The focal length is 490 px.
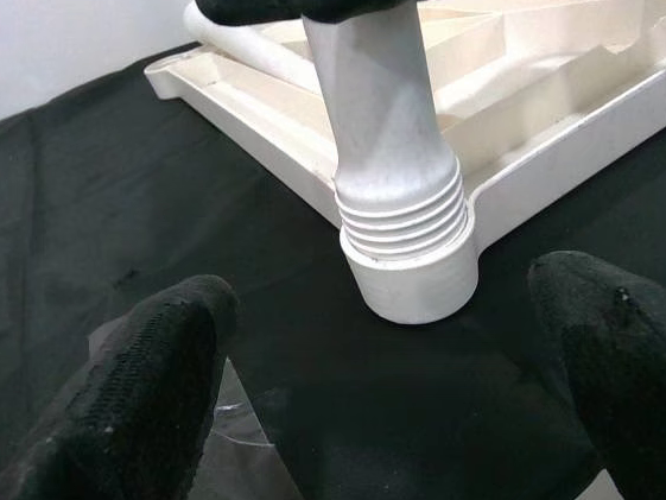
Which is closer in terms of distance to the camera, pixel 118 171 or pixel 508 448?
pixel 508 448

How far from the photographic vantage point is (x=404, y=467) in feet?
0.551

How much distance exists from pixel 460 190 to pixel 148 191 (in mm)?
273

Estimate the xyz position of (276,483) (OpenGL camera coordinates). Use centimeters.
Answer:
(-2.1, -8.5, -17.5)

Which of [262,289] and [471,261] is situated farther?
[262,289]

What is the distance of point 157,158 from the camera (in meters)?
0.412

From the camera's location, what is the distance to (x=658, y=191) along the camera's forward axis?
22.6 cm

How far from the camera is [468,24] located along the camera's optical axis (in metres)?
0.359

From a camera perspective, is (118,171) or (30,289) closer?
(30,289)

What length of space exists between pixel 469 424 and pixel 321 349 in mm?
70

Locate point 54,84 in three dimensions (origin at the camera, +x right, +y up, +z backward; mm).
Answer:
(-397, 235, -687)

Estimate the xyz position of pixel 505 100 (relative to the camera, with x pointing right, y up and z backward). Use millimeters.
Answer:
(89, 78, -244)

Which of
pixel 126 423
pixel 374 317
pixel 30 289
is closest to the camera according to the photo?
pixel 126 423

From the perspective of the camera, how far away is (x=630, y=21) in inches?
11.97

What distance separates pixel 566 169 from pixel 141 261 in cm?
24.6

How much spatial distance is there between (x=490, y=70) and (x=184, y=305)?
13.64 inches

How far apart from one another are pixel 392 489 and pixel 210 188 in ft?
0.814

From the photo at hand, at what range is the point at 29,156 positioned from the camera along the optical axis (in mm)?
496

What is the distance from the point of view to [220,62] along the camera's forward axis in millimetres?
484

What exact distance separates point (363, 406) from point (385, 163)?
95 millimetres

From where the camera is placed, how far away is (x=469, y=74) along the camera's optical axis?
0.361 metres

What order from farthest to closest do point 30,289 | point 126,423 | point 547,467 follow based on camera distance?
point 30,289, point 547,467, point 126,423

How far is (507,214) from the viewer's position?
21.3 cm
